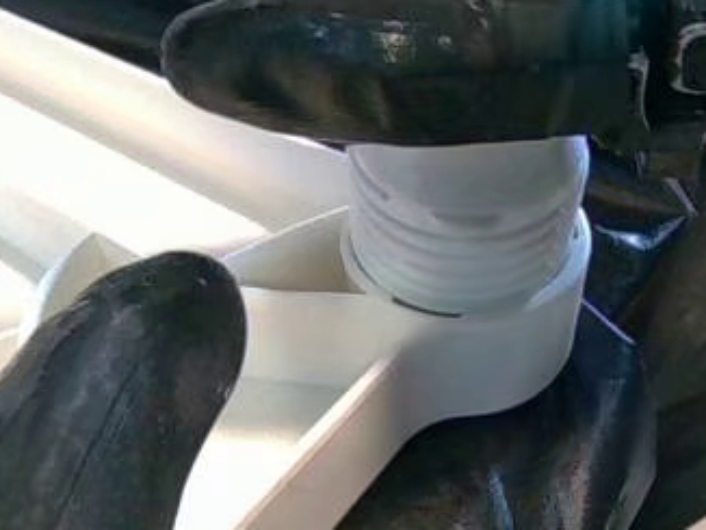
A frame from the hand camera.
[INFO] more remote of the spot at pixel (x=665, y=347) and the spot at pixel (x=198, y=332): the spot at pixel (x=665, y=347)
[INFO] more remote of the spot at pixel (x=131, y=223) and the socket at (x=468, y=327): the spot at pixel (x=131, y=223)
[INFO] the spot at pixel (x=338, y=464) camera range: 179 millimeters
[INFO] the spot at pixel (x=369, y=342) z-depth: 196 millimeters
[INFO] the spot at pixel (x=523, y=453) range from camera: 197 millimeters
